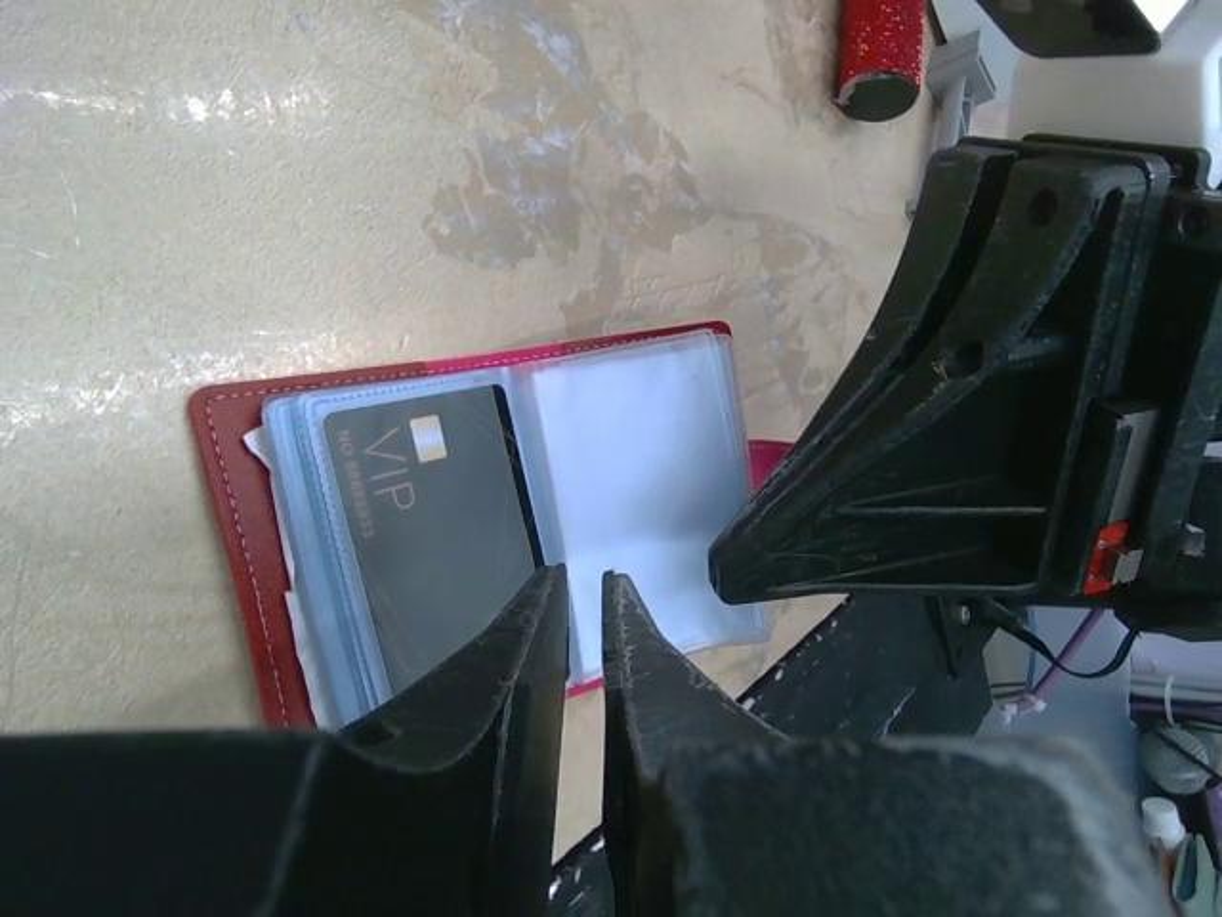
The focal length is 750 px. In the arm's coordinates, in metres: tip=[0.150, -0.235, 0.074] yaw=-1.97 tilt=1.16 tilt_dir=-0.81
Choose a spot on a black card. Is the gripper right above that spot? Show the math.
Black card: at (430, 478)
Going straight down, the gripper lands at: (450, 585)
Gap right in the picture ≈ -0.008 m
Gap up in the picture ≈ 0.026 m
Picture right, in the arm's axes = (cos(yaw), sin(yaw)) = (cos(-1.97), sin(-1.97)) = (-0.389, -0.921)
Picture up, in the arm's axes = (-sin(yaw), cos(yaw)) = (0.921, -0.389)
Move = gap right · picture right + gap up · picture up = -0.008 · (-0.389, -0.921) + 0.026 · (0.921, -0.389) = (0.027, -0.003) m
New position = tip + move = (0.150, -0.235) + (0.027, -0.003) = (0.177, -0.238) m
Distance to move = √(0.027² + (-0.003)²) = 0.027 m
Lined up (within 0.02 m)? 0.027 ≥ 0.02, so no
